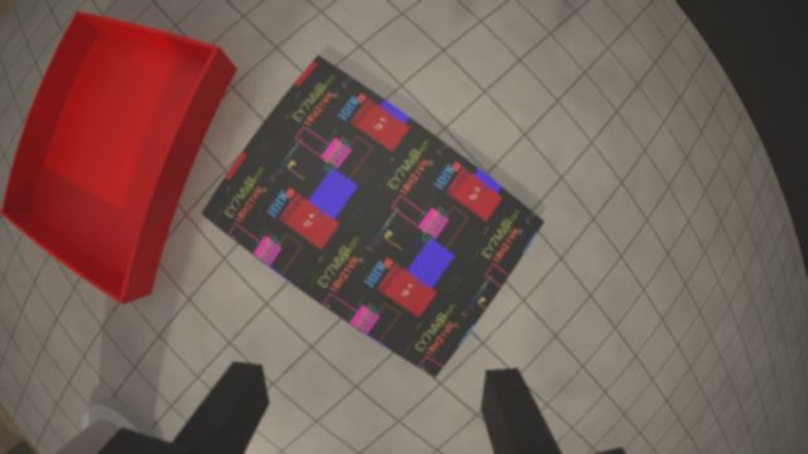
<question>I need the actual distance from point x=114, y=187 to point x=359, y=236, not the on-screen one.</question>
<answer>0.214m</answer>
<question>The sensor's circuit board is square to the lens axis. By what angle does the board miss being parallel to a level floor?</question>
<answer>6°</answer>
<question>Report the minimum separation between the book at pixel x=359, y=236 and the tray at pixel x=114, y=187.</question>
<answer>0.027m</answer>
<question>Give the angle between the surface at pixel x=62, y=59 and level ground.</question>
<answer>89°</answer>
